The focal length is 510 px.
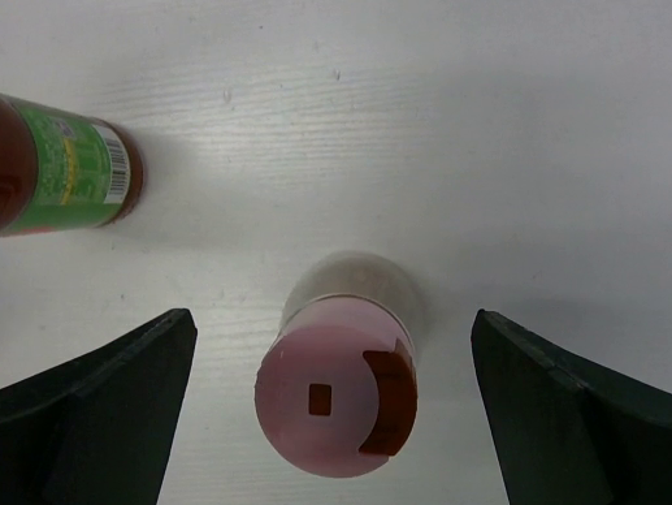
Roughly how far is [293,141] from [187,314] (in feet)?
0.398

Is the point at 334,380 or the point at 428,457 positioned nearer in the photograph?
the point at 334,380

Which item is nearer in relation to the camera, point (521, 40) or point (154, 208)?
point (521, 40)

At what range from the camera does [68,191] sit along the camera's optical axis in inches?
7.51

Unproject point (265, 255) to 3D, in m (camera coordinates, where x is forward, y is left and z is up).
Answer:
(0.249, 0.034, -0.002)

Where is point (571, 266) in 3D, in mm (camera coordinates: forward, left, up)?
(237, -109, -6)

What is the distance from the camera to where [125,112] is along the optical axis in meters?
0.248

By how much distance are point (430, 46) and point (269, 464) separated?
21.8 cm

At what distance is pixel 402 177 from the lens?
0.239m

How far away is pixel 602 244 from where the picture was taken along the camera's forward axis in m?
0.234

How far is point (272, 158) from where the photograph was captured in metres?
0.244

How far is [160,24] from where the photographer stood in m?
0.241

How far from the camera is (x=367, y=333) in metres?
0.143

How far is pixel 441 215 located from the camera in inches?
9.44

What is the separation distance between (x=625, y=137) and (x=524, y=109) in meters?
0.046

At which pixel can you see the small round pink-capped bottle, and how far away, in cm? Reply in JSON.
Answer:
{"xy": [336, 397], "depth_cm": 14.1}

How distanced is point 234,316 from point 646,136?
208mm

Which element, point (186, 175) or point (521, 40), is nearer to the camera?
point (521, 40)
